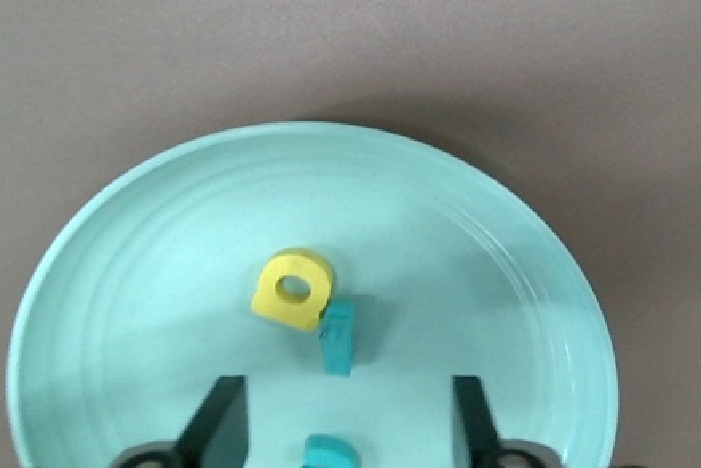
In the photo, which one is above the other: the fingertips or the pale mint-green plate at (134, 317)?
the pale mint-green plate at (134, 317)
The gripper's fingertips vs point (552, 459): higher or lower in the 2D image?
higher
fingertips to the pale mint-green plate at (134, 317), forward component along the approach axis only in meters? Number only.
0.049
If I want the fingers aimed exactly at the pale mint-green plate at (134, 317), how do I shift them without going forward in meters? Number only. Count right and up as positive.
[-0.076, 0.008]
